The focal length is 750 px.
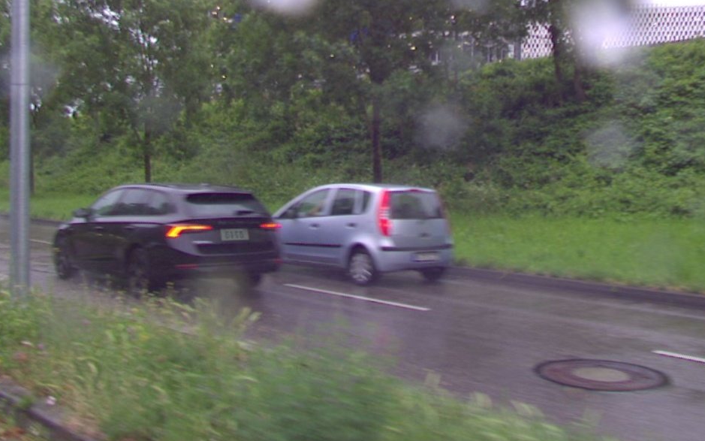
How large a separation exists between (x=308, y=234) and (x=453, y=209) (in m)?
3.05

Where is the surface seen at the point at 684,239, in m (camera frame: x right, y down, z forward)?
(6.28, 0.36, 13.76)

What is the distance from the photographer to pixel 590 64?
82.0 ft

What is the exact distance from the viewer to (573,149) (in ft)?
76.1

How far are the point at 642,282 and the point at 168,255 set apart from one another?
640cm

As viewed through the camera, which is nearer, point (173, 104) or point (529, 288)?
point (529, 288)

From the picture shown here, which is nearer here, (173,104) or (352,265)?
(352,265)

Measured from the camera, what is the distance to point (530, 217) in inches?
752

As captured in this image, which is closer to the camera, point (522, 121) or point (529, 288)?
point (529, 288)

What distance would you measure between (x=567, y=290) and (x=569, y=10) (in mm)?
12980

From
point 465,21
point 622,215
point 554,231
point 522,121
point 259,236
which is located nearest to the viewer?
point 259,236

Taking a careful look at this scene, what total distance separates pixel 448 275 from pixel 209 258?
11.0 feet

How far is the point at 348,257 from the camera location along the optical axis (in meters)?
11.4

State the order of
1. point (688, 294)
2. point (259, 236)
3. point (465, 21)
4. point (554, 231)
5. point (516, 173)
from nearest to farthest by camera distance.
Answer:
point (259, 236) < point (688, 294) < point (554, 231) < point (465, 21) < point (516, 173)

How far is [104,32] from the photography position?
2906 cm

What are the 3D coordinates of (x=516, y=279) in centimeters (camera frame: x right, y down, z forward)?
(261, 91, 1175)

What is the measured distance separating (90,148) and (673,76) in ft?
143

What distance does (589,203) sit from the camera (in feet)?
59.1

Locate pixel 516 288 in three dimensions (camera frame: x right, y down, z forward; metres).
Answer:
(2.60, 1.04, 11.73)

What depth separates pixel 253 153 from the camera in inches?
1526

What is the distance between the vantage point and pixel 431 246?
33.4 feet

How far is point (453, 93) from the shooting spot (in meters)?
17.8

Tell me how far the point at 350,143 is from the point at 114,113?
33.4 feet
